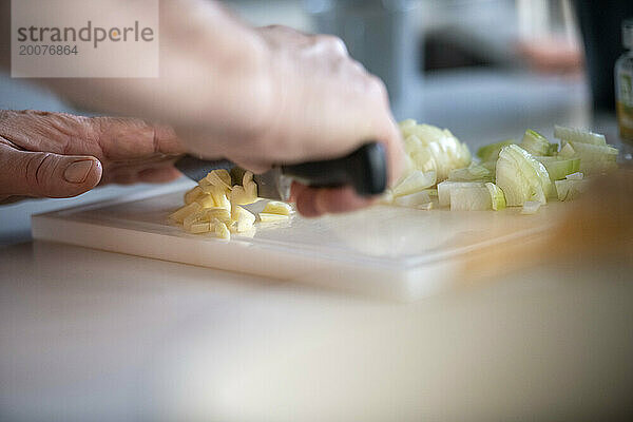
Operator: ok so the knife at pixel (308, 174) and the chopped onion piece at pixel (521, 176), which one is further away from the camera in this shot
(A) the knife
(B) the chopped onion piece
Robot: B
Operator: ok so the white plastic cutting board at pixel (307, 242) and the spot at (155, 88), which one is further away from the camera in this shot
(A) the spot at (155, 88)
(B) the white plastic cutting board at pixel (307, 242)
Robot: B
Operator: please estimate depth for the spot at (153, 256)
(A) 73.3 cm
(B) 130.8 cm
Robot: A
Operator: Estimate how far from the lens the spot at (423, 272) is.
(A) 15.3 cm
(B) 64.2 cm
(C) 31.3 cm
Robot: B
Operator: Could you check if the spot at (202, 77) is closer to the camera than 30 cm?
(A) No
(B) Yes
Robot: A
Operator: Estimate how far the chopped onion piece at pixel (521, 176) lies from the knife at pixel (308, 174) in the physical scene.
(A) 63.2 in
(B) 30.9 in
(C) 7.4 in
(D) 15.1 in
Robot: C
